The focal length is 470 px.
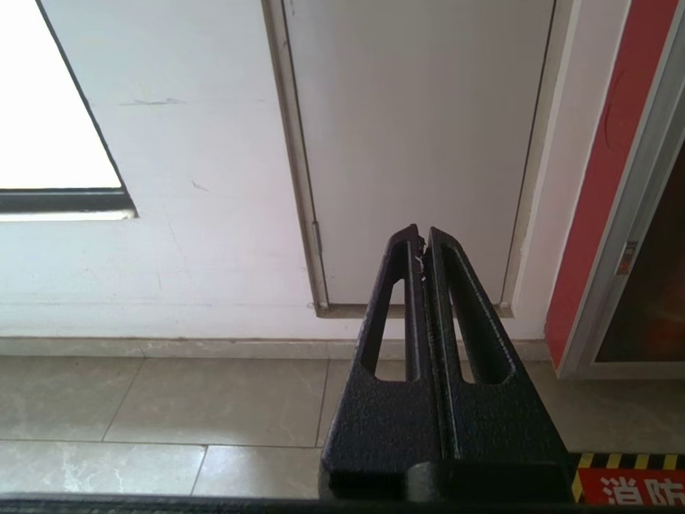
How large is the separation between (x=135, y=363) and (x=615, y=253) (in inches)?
54.89

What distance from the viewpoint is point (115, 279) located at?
4.393 feet

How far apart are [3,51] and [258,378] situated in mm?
996

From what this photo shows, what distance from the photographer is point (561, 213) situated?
103.5cm

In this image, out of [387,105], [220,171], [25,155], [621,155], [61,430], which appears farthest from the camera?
[61,430]

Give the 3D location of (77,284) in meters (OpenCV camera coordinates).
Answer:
(-0.745, 0.078, 1.369)

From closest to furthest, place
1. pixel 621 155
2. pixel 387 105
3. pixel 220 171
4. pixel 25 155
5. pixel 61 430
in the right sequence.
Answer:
pixel 621 155 < pixel 387 105 < pixel 220 171 < pixel 25 155 < pixel 61 430

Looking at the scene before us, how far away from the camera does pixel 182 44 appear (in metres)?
0.907

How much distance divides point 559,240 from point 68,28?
3.697ft

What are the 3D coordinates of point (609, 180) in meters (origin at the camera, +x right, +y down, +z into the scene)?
(0.513, -0.148, 0.843)

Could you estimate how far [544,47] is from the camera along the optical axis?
2.800 ft

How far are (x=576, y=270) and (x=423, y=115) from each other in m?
0.490

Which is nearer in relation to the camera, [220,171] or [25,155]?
[220,171]

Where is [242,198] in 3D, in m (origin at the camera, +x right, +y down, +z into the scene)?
(-0.232, -0.138, 1.117)

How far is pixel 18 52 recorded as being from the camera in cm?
103.6

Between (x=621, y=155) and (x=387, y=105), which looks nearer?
(x=621, y=155)

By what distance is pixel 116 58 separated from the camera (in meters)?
0.943

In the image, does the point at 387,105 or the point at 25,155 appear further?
the point at 25,155

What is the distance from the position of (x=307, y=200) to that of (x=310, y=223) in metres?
0.067

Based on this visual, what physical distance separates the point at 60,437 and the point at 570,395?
56.35 inches

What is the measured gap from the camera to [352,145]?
1028mm

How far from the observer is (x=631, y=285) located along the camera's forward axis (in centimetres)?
92.7

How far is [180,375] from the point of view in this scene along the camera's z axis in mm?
1457
